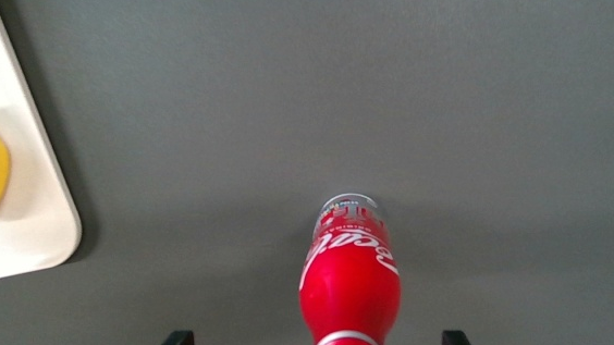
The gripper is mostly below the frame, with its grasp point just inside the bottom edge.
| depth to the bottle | 6.4 in. |
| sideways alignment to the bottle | 0.5 in right. |
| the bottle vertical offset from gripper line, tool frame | 0.6 in up. |
